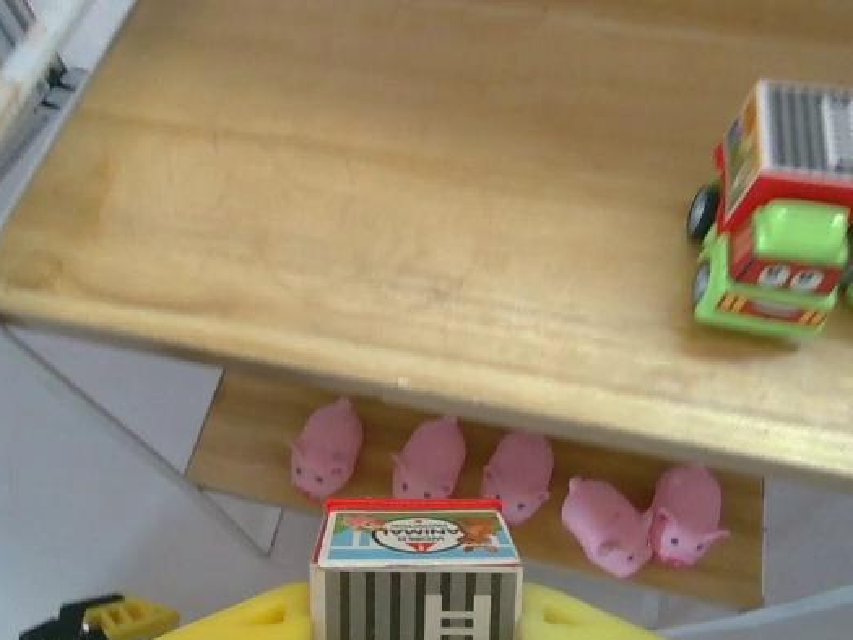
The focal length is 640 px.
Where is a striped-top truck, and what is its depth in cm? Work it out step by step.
Pixel: (415, 601)
Edge pixels: (314, 636), (515, 636)
Size in the image = 515 - 314 = 201 px
Real size: about 2.5 cm
Distance = focal length * real size / size in the image = 640 * 2.5 / 201 = 8.0 cm
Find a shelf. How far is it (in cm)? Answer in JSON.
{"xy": [379, 211], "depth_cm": 18.0}
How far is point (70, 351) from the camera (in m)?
0.545
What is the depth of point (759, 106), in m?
0.146
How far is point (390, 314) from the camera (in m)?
0.166
